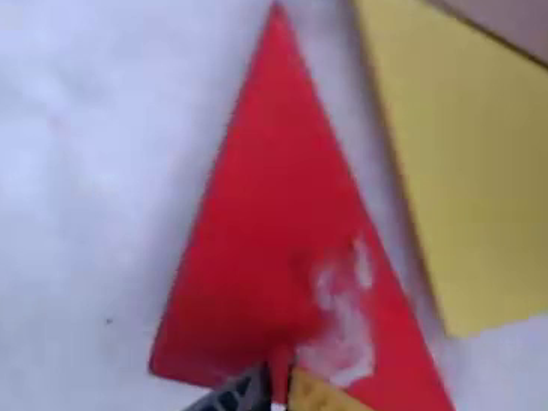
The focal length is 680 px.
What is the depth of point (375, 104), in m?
0.113
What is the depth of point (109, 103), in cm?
11.3
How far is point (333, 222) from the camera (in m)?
0.118
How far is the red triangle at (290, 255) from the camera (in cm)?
13.0
